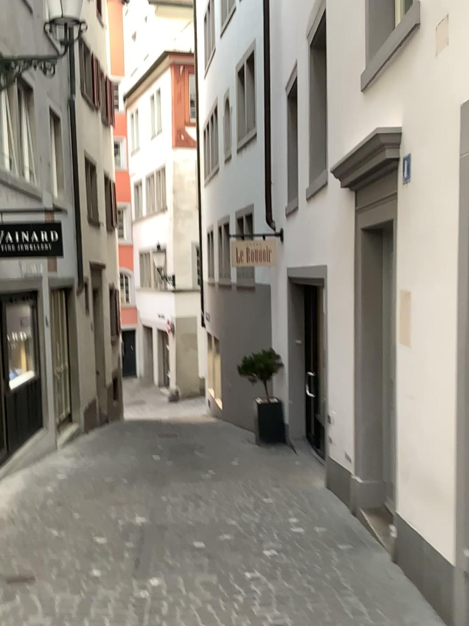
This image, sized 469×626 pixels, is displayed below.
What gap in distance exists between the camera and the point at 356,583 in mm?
4318

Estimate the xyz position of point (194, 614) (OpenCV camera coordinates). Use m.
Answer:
(-0.21, 1.63, 3.90)

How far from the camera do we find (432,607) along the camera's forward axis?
12.7ft

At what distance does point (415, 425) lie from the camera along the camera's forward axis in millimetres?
4328

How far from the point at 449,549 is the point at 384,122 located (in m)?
2.61

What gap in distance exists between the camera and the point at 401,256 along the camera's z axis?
14.8 ft

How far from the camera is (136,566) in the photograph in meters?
4.76

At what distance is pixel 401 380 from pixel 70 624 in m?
2.39

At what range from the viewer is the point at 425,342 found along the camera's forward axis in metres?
4.11

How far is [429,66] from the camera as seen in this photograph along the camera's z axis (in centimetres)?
382

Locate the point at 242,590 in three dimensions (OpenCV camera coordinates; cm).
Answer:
(5, 163, 427)

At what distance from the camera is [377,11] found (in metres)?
4.86

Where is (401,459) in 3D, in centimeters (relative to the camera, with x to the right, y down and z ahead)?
(104, 91, 458)

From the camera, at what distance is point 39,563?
15.7ft
